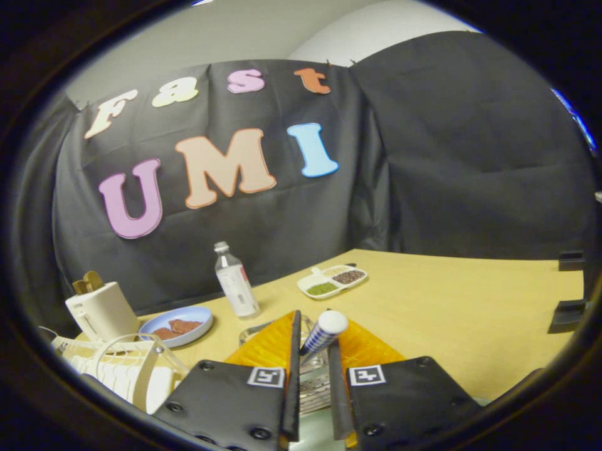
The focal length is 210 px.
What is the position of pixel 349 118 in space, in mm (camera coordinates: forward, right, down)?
(956, 254, -678)

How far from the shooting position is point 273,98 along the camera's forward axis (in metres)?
0.823

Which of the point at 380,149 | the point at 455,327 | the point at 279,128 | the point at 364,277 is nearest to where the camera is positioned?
the point at 455,327

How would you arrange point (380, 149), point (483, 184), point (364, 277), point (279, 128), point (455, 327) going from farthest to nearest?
point (380, 149) > point (279, 128) > point (483, 184) > point (364, 277) > point (455, 327)

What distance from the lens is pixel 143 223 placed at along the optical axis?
2.027ft

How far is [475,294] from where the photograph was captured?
0.233 meters

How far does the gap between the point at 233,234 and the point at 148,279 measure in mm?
433

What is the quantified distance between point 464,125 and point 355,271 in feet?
2.824

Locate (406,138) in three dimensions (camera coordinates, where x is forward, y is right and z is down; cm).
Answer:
(86.5, 53.1, -52.0)

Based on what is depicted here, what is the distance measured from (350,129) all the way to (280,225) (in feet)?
2.231

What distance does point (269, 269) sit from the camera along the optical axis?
0.812 meters

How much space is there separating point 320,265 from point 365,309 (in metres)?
0.402

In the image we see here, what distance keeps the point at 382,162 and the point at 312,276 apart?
2.725 feet

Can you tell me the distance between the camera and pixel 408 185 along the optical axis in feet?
3.035

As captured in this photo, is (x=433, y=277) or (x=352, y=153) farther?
(x=352, y=153)

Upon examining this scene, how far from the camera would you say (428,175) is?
0.812 meters

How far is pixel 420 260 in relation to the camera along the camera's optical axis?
0.477 meters

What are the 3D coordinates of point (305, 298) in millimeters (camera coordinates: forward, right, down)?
(463, 8, 200)

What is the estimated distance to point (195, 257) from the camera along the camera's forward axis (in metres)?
0.709

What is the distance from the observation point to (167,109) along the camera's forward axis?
0.625 metres

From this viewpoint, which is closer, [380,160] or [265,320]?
[265,320]

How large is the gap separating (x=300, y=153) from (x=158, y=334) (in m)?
0.920

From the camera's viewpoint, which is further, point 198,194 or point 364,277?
point 198,194
